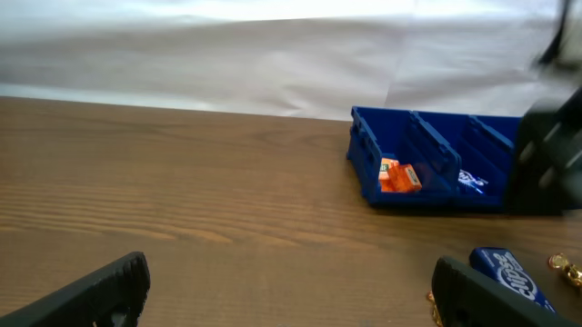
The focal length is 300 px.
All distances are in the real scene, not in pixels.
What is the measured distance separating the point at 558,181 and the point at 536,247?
0.766 ft

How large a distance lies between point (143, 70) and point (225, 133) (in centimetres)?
21.9

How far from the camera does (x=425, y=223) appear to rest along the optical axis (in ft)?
1.220

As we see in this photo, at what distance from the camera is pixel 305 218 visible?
366 millimetres

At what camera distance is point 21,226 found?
1.047 feet

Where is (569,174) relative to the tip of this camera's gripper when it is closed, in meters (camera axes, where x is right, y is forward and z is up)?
(0.171, 0.080, 0.029)

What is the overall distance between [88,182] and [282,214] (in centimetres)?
26.5

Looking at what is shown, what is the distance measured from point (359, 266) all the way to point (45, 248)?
1.061 ft

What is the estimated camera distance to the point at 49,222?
12.89 inches

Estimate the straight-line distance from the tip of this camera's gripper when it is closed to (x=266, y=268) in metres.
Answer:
0.214

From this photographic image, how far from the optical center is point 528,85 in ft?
1.892

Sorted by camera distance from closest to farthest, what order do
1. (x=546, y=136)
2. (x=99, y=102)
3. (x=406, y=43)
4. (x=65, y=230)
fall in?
1. (x=546, y=136)
2. (x=65, y=230)
3. (x=406, y=43)
4. (x=99, y=102)

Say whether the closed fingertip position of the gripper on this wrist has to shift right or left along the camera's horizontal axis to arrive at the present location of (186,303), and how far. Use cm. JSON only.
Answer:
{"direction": "left", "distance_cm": 8.7}

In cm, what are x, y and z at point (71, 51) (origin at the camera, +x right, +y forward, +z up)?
(-41.4, 56.7, 22.0)

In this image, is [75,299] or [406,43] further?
[406,43]

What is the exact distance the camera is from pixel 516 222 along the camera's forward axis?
1.274ft

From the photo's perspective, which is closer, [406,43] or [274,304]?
[274,304]

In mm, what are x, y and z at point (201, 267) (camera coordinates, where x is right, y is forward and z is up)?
(-83, 293, -103)

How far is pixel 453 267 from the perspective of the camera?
0.269 ft

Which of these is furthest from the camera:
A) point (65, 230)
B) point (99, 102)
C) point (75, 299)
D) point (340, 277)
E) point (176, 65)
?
point (99, 102)

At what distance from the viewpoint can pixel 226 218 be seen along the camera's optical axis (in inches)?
13.98

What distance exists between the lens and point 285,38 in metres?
0.538

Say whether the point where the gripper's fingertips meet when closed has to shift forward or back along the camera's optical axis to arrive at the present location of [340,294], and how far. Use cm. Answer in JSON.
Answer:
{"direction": "forward", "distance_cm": 18.3}

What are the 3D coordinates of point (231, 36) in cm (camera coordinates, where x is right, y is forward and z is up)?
(-9.8, 54.2, 23.6)

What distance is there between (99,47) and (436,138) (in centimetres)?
61.4

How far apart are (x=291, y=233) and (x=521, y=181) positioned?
0.220m

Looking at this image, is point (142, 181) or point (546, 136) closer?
point (546, 136)
